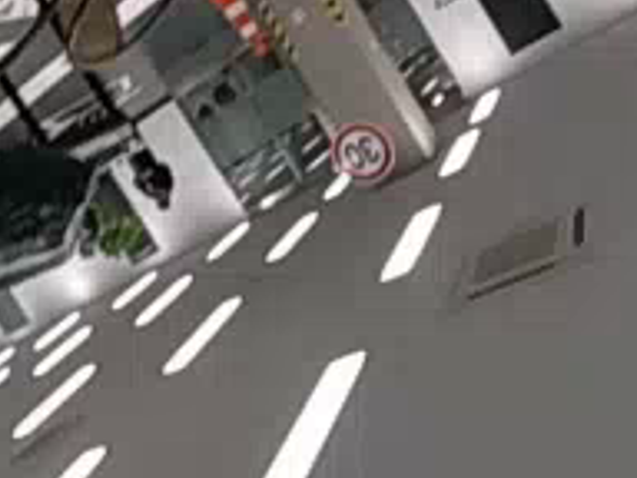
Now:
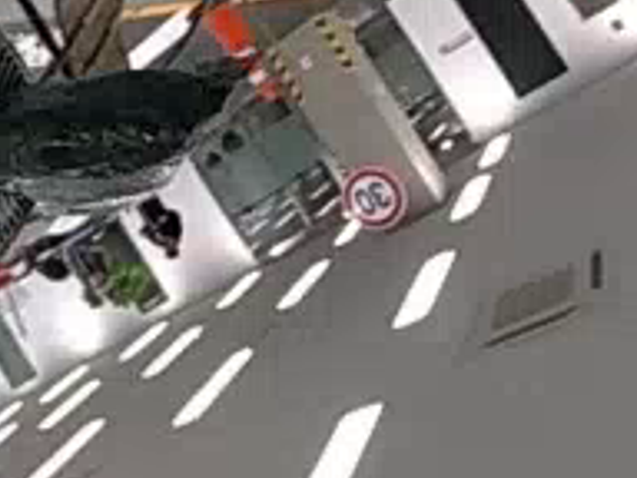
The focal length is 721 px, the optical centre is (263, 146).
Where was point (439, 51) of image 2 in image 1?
[433, 4]
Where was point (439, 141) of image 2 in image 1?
[431, 95]
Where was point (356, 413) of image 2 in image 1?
[340, 362]
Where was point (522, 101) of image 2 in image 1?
[514, 57]
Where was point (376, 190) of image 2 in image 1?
[365, 145]
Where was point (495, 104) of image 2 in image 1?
[488, 59]
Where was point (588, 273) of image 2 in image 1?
[571, 230]
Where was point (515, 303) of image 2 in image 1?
[499, 257]
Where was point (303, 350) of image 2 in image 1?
[291, 300]
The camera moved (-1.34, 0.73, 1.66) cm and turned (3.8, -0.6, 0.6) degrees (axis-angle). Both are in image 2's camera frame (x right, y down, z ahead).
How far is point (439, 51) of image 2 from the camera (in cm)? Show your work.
In image 1: (433, 4)
Lens distortion: small
Corrected for the turn = (433, 4) rotated by (-3.8, 0.6, -0.6) degrees = (438, 51)
Shift in x = 438 − 439 = -1 px, too small to triangulate
Depth ≈ 994.4 cm
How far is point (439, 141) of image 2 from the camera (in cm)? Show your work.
In image 1: (431, 95)
Lens distortion: small
Corrected for the turn = (431, 95) rotated by (-3.8, 0.6, -0.6) degrees = (438, 141)
Shift in x = 438 − 439 = -1 px, too small to triangulate
Depth ≈ 1020.9 cm
